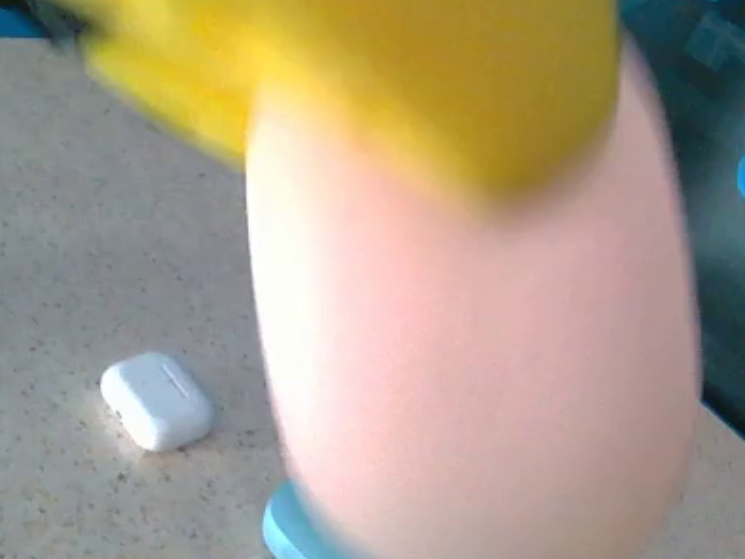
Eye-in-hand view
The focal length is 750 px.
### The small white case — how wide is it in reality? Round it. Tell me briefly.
I'd put it at 4 cm.

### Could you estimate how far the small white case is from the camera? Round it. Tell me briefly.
Roughly 38 cm.

